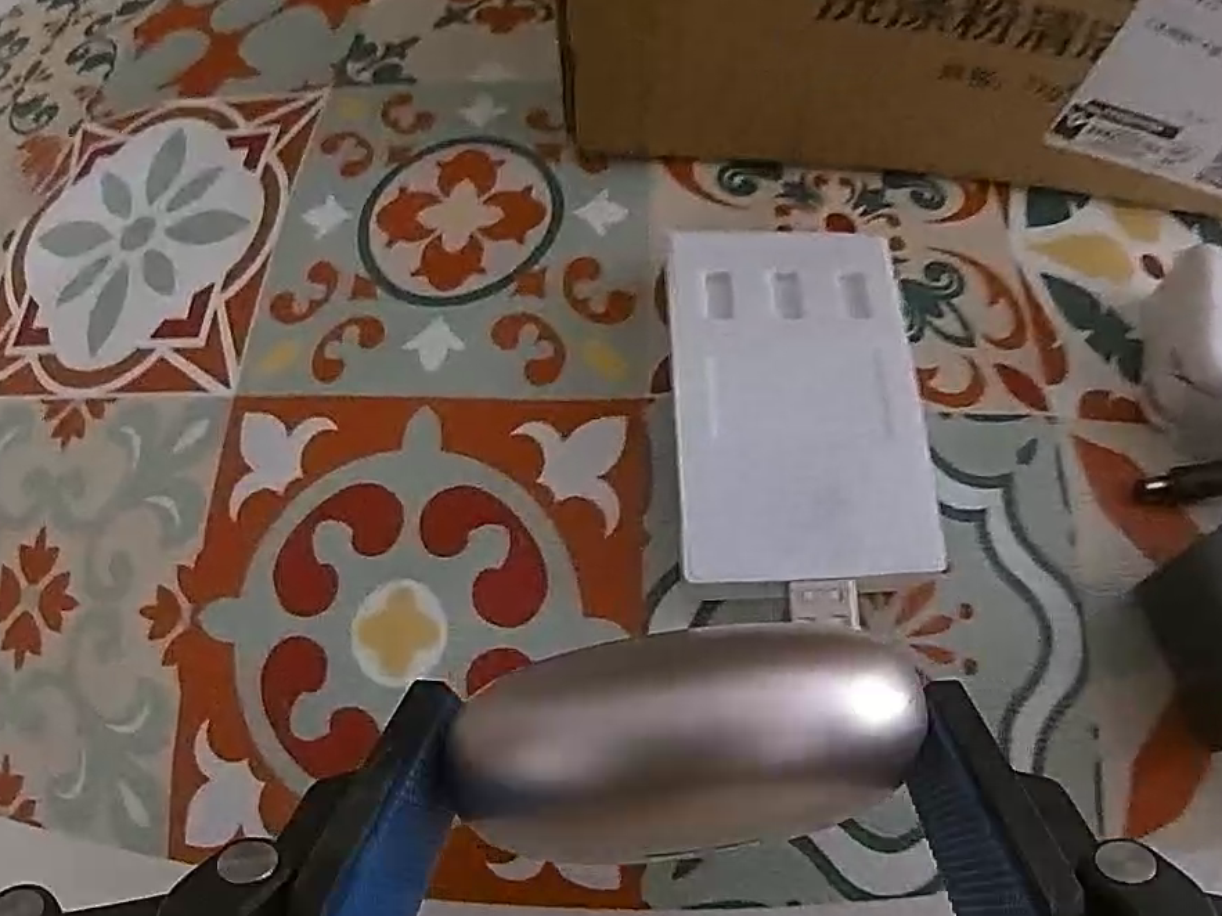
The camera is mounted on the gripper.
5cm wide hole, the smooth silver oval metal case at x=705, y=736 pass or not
Yes
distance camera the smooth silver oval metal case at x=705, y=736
0.093m or so.
